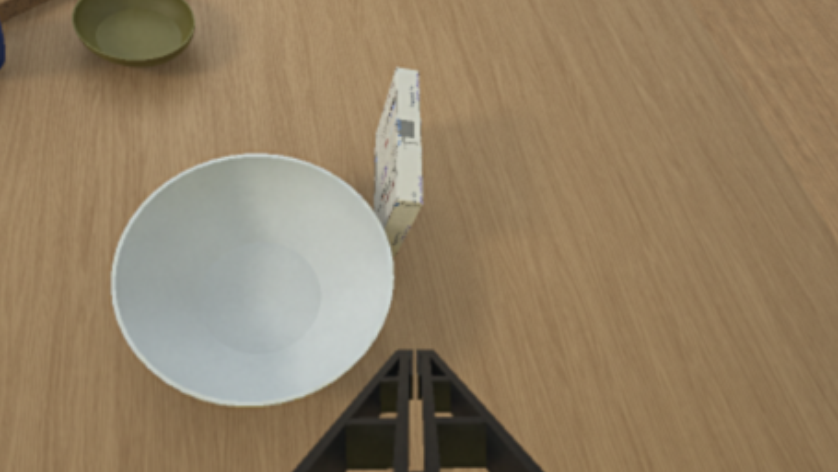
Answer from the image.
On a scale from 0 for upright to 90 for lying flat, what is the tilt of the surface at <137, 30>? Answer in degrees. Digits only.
90
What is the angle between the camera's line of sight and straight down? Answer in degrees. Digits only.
31
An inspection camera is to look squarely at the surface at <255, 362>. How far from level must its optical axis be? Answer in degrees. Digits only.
59
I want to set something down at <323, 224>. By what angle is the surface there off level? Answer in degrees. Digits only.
43
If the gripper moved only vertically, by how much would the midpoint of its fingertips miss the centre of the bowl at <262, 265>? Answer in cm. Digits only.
11.3
